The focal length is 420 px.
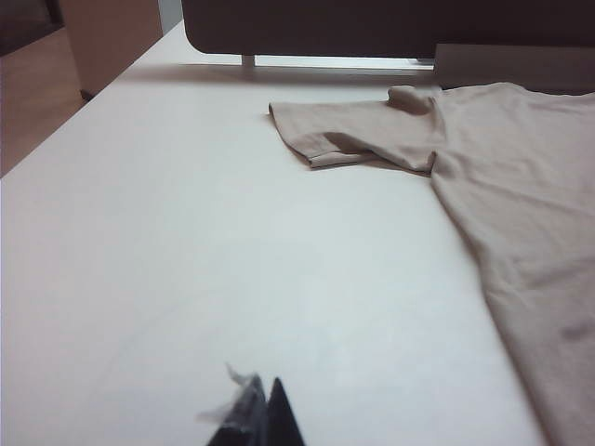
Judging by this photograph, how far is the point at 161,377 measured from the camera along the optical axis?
236 millimetres

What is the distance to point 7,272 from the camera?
303 mm

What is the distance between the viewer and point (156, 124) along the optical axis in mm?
525

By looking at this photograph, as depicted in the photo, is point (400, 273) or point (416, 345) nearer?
point (416, 345)

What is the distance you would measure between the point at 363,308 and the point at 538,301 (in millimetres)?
121

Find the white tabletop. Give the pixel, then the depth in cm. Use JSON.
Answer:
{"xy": [187, 280], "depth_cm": 30.0}

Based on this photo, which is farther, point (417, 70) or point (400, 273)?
point (417, 70)

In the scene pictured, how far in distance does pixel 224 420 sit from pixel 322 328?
0.081m

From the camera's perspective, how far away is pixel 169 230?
0.347 meters

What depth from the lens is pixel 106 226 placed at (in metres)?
0.351

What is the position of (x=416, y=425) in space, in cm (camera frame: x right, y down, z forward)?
(5.6, 10.3, 21.7)

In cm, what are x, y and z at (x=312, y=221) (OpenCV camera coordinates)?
(0.6, -0.2, 36.2)

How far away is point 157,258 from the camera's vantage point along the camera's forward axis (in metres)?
0.319

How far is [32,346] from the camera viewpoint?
0.251 metres

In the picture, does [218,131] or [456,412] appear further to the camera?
[218,131]

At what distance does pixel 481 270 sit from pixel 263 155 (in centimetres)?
25.6

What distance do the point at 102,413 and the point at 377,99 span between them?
1.733 feet

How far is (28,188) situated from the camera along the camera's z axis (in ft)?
1.306
